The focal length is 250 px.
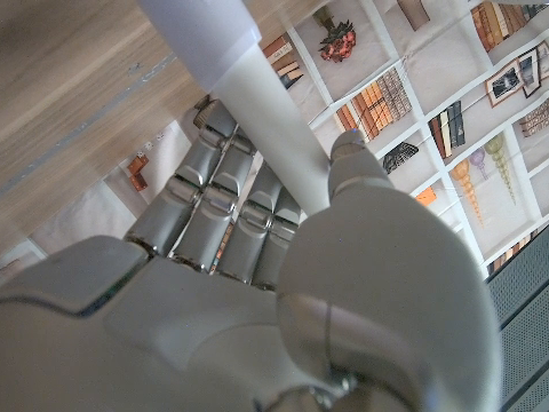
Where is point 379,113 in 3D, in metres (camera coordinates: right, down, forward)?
(0.246, -0.204, 0.650)

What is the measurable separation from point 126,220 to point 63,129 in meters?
0.325

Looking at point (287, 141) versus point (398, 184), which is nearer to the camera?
point (287, 141)

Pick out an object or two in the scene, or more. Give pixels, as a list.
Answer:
- pipe (255, 103)

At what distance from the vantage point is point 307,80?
1.940ft

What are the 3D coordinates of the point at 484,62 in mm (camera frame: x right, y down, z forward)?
(514, -328, 704)

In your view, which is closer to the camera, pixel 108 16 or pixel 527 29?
pixel 108 16

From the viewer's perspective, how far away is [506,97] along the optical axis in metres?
0.737

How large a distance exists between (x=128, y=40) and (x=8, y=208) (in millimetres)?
262

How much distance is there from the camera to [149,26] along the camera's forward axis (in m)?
0.197

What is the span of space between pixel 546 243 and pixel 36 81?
210.4cm

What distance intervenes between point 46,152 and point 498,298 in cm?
188.0

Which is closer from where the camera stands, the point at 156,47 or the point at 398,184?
the point at 156,47

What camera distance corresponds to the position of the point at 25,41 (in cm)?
12.7

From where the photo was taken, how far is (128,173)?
0.504 meters

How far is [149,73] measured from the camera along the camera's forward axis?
0.262m

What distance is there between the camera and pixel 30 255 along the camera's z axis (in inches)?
18.33

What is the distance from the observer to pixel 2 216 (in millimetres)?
288
